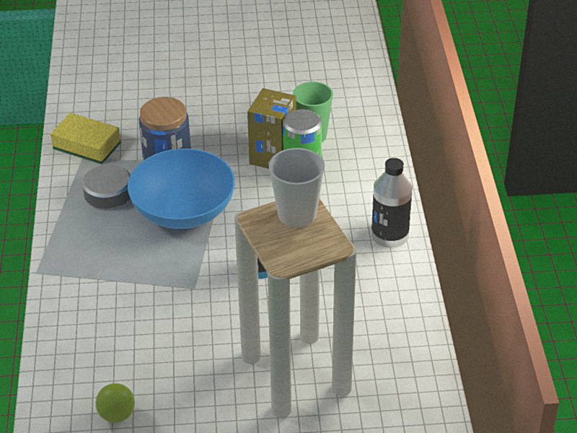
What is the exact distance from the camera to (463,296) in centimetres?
230.0

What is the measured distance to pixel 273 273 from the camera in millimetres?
1703

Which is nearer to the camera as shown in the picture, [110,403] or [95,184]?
[110,403]

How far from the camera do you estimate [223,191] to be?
222.0 centimetres

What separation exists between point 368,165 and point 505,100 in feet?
4.524

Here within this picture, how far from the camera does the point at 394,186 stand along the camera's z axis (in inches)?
81.60

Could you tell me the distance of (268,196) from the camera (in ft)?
7.369

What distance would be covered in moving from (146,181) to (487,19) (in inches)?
75.50

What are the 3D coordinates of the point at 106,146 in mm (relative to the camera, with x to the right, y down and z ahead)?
(-323, -125, 2305)

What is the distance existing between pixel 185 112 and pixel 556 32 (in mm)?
1080

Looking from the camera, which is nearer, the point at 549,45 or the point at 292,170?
the point at 292,170

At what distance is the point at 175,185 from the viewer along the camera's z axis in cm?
225.5

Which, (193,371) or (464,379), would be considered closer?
(193,371)

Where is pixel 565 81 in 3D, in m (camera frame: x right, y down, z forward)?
(0.652, -0.316, 3.053)

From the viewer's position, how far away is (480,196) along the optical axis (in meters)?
2.093

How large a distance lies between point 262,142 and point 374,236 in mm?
271

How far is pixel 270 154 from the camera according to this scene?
227.4 cm
